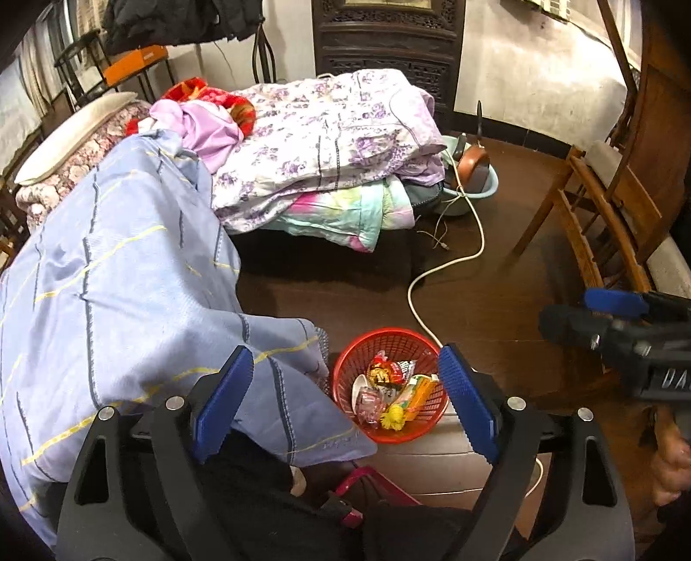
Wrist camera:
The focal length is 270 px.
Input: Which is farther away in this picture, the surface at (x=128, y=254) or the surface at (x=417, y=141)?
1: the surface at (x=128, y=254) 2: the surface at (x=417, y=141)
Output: 2: the surface at (x=417, y=141)
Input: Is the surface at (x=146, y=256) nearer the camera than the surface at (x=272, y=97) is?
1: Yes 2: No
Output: 1: Yes
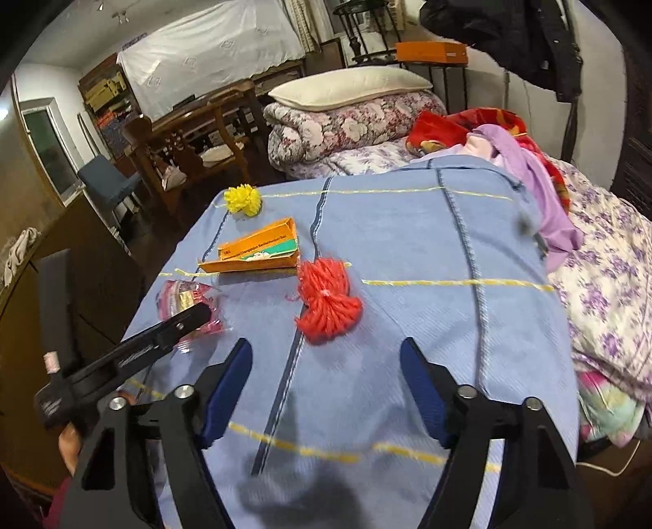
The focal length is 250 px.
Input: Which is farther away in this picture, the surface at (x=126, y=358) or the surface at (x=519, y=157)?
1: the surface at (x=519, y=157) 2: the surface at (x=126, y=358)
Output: 1: the surface at (x=519, y=157)
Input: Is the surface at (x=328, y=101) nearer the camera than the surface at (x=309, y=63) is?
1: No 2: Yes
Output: 2: Yes
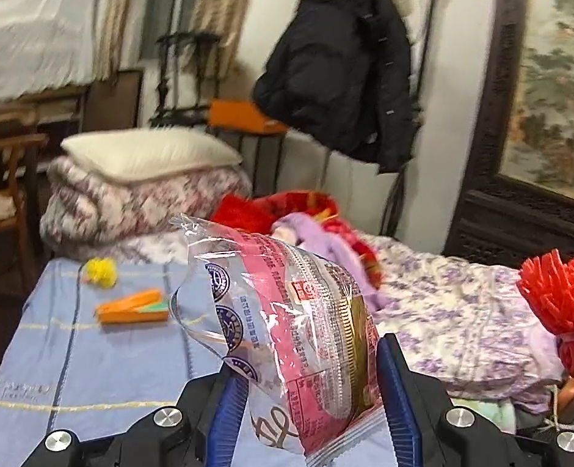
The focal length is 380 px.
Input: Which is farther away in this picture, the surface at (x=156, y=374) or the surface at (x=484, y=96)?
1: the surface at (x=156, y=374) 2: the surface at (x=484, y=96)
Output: 2: the surface at (x=484, y=96)
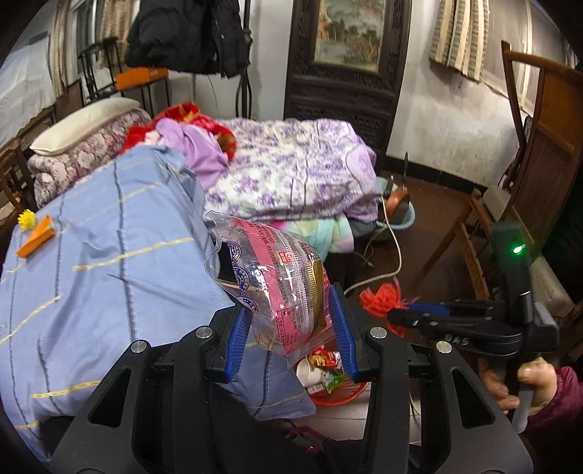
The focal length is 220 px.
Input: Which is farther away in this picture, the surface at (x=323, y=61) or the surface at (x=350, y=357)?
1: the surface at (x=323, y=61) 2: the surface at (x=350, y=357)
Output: 1: the surface at (x=323, y=61)
